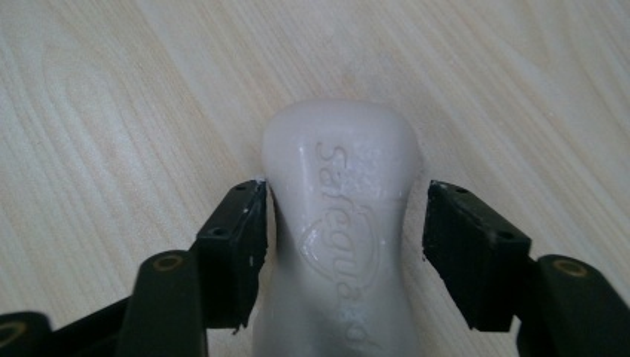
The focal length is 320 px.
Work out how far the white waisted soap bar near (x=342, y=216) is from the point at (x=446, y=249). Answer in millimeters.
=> 29
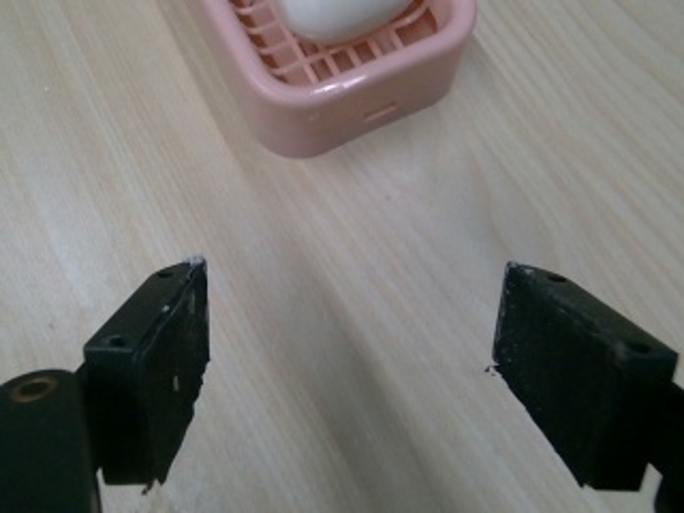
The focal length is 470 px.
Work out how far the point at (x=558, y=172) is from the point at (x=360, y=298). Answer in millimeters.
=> 93
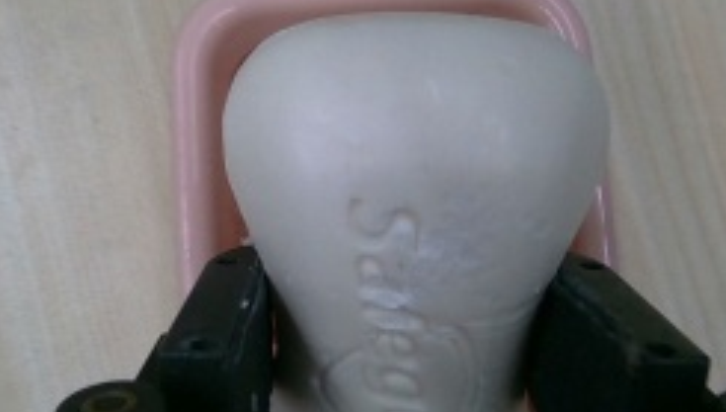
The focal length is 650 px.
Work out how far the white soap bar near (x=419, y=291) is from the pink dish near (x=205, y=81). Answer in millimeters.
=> 69
